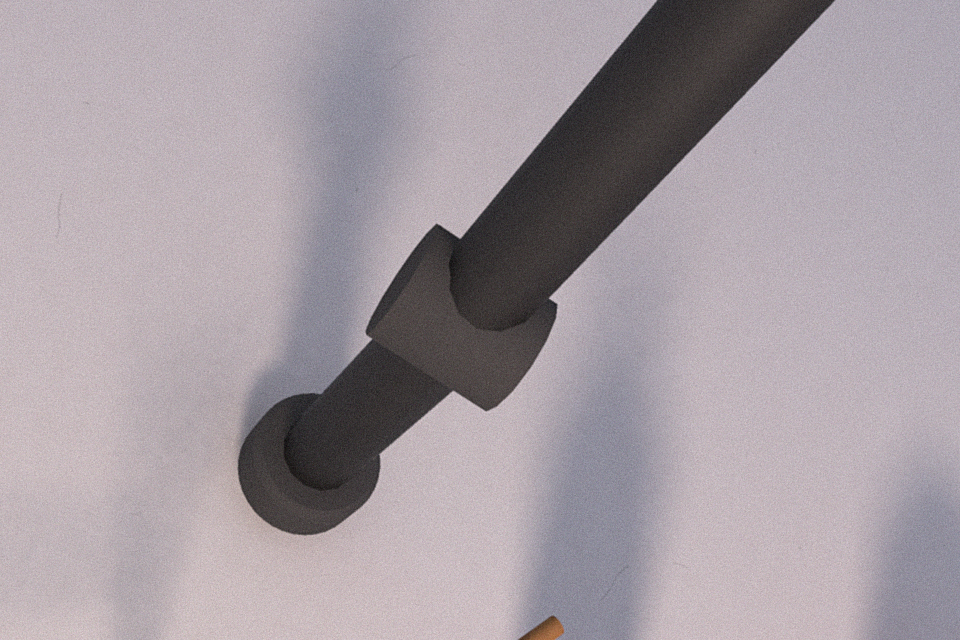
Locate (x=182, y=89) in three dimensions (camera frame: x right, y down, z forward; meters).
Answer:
(-0.183, -0.142, 0.679)

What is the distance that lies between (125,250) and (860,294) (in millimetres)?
588

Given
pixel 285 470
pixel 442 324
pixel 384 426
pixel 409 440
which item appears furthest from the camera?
pixel 409 440

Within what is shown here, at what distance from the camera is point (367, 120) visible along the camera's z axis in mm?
738

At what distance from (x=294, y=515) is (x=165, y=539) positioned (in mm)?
65

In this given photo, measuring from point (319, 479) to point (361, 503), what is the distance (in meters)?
0.033

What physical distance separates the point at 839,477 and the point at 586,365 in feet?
0.715

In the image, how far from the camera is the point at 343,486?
574 millimetres

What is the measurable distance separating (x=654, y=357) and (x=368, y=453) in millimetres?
300

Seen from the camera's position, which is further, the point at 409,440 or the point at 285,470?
the point at 409,440

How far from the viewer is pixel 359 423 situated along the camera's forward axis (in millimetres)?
500

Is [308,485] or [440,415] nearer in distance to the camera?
[308,485]

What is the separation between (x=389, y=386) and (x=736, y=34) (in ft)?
0.705

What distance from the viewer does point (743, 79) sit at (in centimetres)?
34.0

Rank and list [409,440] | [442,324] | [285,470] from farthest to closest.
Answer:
1. [409,440]
2. [285,470]
3. [442,324]

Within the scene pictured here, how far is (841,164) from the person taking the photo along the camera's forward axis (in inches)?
38.36

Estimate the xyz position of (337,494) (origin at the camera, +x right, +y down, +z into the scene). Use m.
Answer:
(-0.074, 0.090, 0.570)

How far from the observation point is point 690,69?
1.107 ft

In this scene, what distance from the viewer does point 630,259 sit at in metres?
0.798

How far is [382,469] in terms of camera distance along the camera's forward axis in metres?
0.629

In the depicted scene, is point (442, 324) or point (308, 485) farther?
point (308, 485)

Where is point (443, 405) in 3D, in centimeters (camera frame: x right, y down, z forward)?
(-2.2, 5.2, 66.7)

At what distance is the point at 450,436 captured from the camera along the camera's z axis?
66.0cm
